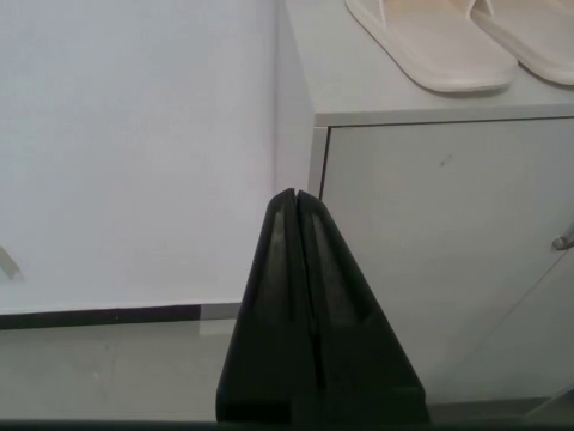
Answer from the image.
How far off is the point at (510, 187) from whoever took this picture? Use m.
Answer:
0.290 m
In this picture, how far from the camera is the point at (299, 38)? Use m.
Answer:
0.288 m
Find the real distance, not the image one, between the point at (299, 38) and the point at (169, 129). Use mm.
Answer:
291 mm
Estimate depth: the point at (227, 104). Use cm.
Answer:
50.7 cm
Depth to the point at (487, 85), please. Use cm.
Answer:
23.4 cm
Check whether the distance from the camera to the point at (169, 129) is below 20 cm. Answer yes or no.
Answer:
no
